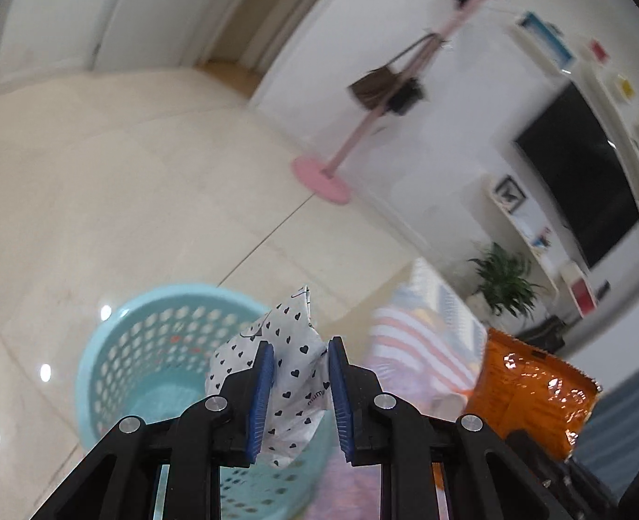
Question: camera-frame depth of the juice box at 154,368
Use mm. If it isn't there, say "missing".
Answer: missing

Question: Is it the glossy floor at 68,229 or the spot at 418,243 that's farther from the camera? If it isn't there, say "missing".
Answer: spot at 418,243

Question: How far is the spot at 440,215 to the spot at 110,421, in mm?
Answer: 1797

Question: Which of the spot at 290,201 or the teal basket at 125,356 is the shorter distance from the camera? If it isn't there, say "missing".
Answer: teal basket at 125,356

